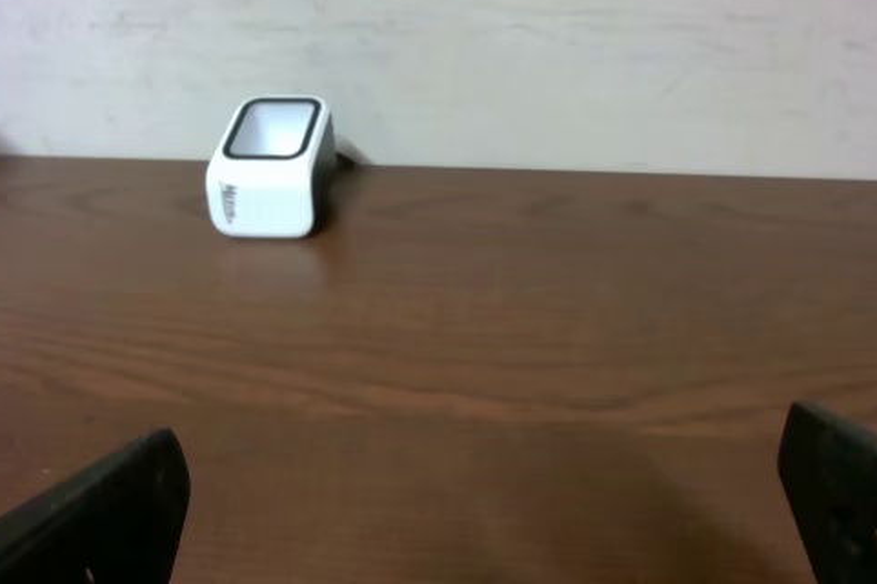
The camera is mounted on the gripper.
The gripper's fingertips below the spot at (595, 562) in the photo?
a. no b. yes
a
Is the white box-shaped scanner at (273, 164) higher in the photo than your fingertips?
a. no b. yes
b
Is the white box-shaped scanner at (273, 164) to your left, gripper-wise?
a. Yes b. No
a
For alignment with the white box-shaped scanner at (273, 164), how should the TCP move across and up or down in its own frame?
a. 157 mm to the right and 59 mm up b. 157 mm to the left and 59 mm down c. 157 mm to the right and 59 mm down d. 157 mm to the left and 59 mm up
b
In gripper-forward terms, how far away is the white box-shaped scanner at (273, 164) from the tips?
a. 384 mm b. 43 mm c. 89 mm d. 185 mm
a
